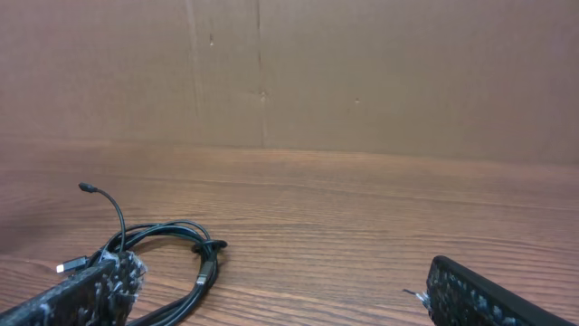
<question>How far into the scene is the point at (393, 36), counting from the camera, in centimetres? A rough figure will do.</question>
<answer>51 centimetres</answer>
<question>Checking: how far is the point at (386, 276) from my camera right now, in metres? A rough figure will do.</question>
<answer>0.32 metres</answer>
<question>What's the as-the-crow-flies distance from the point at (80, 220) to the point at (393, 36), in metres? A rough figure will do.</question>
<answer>0.58 metres</answer>
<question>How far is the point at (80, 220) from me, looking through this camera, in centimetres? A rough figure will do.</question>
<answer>42 centimetres</answer>
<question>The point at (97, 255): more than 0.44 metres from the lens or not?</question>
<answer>nope</answer>
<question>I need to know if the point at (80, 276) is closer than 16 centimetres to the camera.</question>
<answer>yep</answer>
